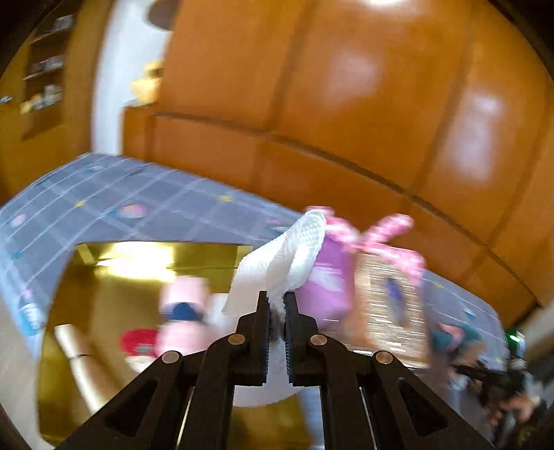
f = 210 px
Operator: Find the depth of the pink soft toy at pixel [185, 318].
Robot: Roughly 8 in.
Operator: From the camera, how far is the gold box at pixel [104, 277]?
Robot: Estimated at 10 in.
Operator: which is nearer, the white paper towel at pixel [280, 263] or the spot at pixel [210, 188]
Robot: The closer one is the white paper towel at pixel [280, 263].
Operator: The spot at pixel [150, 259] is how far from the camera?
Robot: The depth is 11 in.
